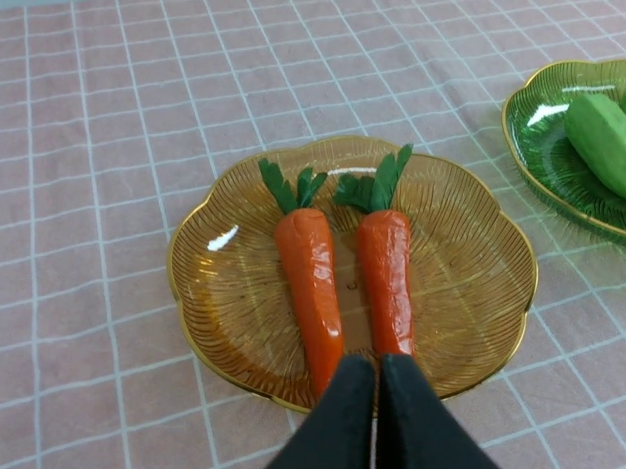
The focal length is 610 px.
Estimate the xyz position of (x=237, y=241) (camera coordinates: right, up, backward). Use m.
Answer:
(-0.056, -0.005, -0.468)

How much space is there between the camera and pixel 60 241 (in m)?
0.479

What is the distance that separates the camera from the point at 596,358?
40.7cm

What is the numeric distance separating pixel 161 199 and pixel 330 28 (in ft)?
0.964

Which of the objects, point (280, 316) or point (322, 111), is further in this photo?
point (322, 111)

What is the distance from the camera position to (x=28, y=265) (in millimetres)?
465

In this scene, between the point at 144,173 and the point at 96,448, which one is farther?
the point at 144,173

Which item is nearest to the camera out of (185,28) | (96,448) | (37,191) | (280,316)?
(96,448)

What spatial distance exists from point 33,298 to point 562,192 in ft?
1.375

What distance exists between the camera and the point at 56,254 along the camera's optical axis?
0.471 m

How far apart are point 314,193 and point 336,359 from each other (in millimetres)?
145

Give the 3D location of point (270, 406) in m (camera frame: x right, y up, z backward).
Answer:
(-0.027, -0.107, -0.386)

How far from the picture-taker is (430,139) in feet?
1.830

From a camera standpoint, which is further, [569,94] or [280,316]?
[569,94]

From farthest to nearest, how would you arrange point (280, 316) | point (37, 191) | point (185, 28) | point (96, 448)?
point (185, 28)
point (37, 191)
point (280, 316)
point (96, 448)

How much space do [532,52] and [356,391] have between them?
638mm

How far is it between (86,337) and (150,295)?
49 millimetres

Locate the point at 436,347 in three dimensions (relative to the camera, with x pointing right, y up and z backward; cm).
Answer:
(8.3, -7.7, -40.9)

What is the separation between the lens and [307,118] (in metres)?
0.577

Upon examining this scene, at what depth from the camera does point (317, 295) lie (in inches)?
15.74

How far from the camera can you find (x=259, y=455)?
1.197 ft

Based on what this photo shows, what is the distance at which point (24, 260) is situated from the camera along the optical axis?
468 millimetres

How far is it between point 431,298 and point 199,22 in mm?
427
